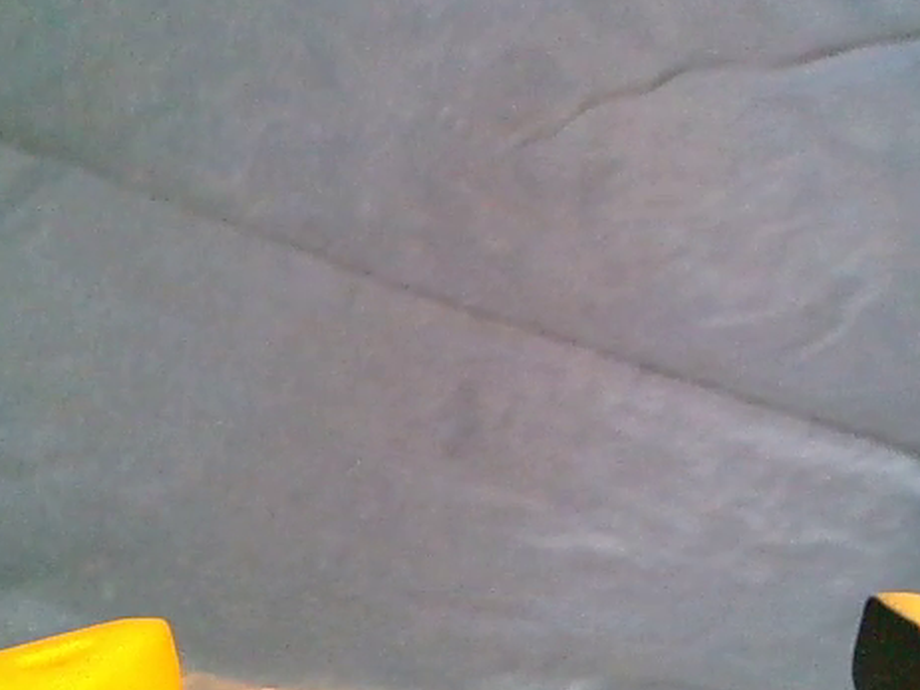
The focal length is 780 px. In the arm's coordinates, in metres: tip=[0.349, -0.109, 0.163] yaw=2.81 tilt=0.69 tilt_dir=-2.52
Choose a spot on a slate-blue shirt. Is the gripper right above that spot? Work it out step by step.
Slate-blue shirt: pixel (473, 327)
Spot straight below the gripper: (300, 510)
Error right in the image ≈ 0.054 m
Error up in the image ≈ 0.057 m
Image right, in the arm's axes = (cos(yaw), sin(yaw)) = (cos(2.81), sin(2.81)) = (-0.946, 0.326)
Image up, in the arm's axes = (-sin(yaw), cos(yaw)) = (-0.326, -0.946)
Move = error right × image right + error up × image up = 0.054 × (-0.946, 0.326) + 0.057 × (-0.326, -0.946) = (-0.070, -0.036) m
Target = tip + move = (0.349, -0.109) + (-0.070, -0.036) = (0.279, -0.145) m
Length of the move = √((-0.070)² + (-0.036)²) = 0.079 m
Lined up (within 0.02 m)? 0.079 ≥ 0.02, so no
